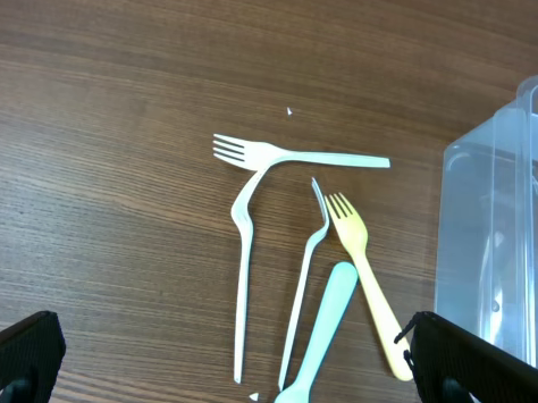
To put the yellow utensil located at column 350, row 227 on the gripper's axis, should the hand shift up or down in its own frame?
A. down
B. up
A
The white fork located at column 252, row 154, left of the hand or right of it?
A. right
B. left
A
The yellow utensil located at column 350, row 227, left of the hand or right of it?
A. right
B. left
A
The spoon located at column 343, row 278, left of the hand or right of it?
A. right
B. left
A
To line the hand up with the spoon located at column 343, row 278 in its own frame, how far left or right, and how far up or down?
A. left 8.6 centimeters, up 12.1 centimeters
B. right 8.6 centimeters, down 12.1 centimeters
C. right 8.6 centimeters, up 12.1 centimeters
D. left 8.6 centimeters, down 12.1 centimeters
B
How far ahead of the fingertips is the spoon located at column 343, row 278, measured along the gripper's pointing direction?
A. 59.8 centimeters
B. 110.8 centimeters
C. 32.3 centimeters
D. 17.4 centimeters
D
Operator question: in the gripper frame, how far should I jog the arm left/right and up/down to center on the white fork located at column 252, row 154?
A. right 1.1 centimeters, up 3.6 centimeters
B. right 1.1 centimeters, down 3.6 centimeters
B
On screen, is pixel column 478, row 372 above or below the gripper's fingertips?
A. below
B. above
A
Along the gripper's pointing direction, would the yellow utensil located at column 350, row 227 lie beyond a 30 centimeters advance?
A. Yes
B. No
B
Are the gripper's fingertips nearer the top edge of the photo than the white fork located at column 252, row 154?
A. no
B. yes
A
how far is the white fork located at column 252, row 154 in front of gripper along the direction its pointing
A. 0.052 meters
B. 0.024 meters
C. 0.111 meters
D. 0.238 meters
D
